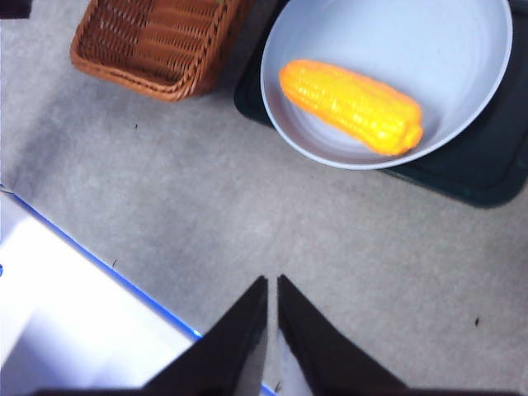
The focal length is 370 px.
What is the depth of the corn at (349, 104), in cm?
27.8
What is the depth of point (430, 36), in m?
0.316
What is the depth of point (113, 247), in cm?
41.4
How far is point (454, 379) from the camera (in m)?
0.260
